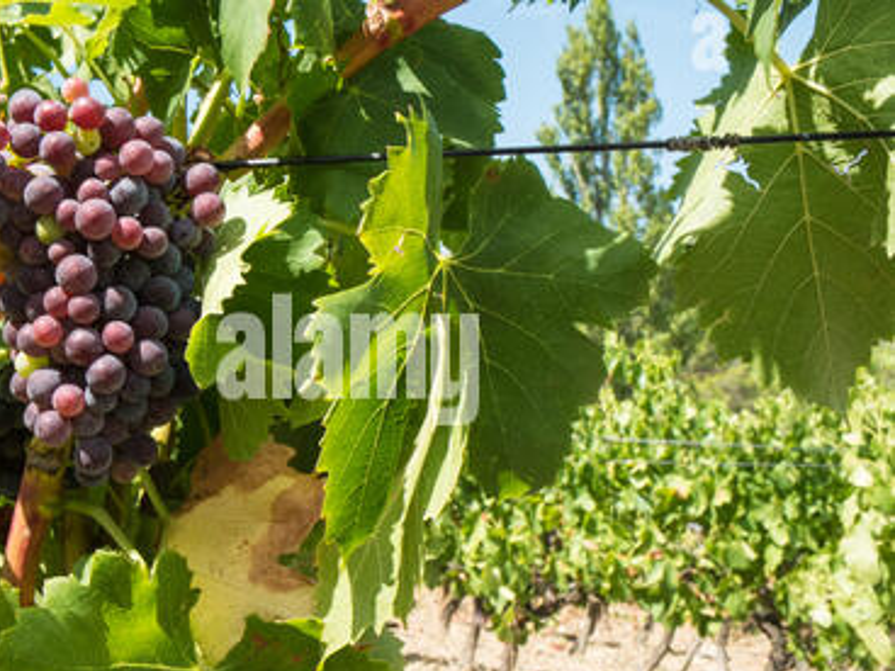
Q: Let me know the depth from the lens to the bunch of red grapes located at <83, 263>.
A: Approx. 26.6 inches.
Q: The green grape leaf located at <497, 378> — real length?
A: Approx. 8.6 inches.
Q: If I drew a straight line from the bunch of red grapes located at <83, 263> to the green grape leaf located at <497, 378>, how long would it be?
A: Approx. 7.5 inches.
